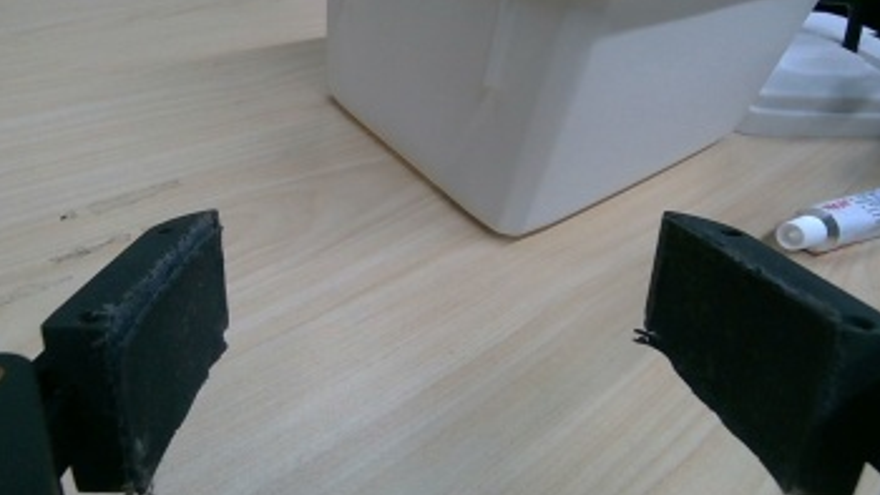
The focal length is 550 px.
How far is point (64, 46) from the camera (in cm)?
35.5
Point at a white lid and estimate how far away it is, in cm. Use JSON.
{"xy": [803, 234], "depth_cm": 25.4}
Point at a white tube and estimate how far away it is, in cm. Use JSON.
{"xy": [868, 214], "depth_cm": 26.5}
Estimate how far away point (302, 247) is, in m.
0.239
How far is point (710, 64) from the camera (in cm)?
26.1
